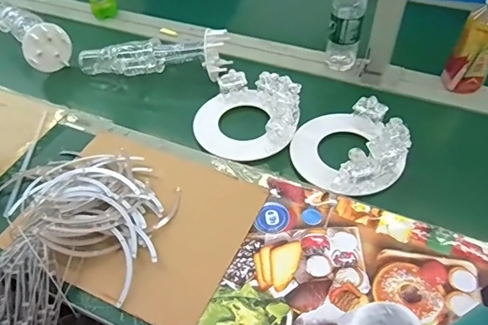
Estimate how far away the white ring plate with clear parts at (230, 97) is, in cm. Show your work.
Opposite edges: (193, 118), (299, 117)
True span ~ 19.7 cm
Apparent span = sqrt((299 - 193)**2 + (118 - 117)**2) = 106 px
Focal length ~ 420 px
Depth = focal length * true span / apparent span = 420 * 19.7 / 106 = 78.1 cm
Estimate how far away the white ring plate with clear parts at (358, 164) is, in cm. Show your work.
Opposite edges: (289, 145), (411, 144)
True span ~ 20.9 cm
Apparent span = sqrt((411 - 289)**2 + (145 - 144)**2) = 122 px
Depth = focal length * true span / apparent span = 420 * 20.9 / 122 = 72.0 cm
